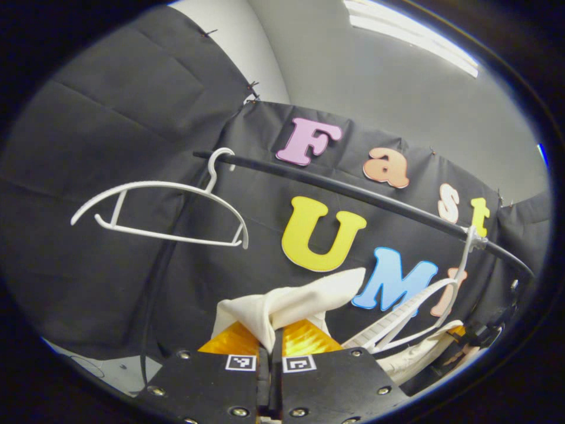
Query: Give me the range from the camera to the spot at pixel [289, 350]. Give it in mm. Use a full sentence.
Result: The z-distance from the camera to the spot at pixel [289, 350] is 76 millimetres.
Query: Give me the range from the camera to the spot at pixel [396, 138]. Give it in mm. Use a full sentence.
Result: In this image, the depth of the spot at pixel [396, 138] is roughly 904 millimetres.
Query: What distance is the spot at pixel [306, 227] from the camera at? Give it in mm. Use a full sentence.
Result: The estimated depth of the spot at pixel [306, 227] from the camera is 774 millimetres.
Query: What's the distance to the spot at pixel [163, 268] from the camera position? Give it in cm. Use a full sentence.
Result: The range from the camera to the spot at pixel [163, 268] is 74.0 centimetres.
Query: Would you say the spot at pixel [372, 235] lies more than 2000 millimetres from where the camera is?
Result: No
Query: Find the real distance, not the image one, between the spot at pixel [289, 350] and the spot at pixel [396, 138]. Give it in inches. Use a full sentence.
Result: The 3D distance between the spot at pixel [289, 350] and the spot at pixel [396, 138] comes to 48.4 inches.
